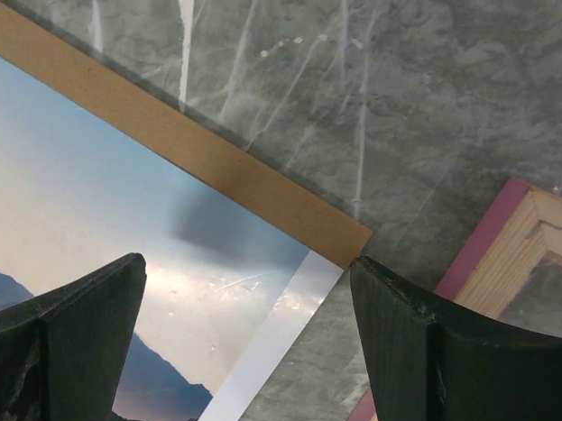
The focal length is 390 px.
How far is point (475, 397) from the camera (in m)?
0.062
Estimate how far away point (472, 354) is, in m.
0.063
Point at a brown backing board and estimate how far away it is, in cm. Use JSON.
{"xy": [57, 68], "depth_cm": 16.6}
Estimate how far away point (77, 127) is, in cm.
17.1
